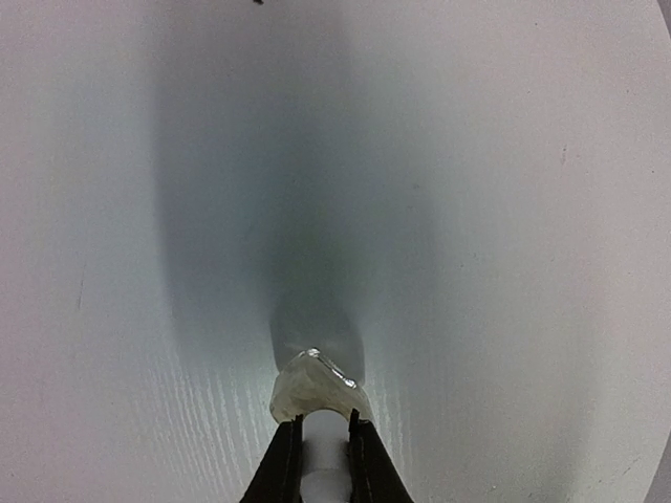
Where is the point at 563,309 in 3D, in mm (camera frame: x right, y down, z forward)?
(115, 28, 149)

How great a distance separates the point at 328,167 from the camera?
0.450 ft

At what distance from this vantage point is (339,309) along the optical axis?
14.2cm

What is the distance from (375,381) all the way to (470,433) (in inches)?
2.34

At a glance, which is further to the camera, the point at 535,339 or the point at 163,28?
the point at 535,339

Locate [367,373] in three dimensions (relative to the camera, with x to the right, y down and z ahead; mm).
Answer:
(17, 51, 145)

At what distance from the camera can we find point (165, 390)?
0.141 m

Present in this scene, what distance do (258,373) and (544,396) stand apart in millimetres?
143

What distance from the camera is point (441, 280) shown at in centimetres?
14.4

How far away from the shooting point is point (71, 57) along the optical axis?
0.409ft

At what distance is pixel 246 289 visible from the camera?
13.9 cm

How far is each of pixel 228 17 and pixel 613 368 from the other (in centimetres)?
26.8

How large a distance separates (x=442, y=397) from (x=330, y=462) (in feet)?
0.305

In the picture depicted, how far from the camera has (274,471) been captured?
0.219 ft

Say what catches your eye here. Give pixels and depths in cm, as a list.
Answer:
- small white polish bottle (314, 386): 11.7 cm

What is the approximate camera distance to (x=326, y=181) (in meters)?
0.138
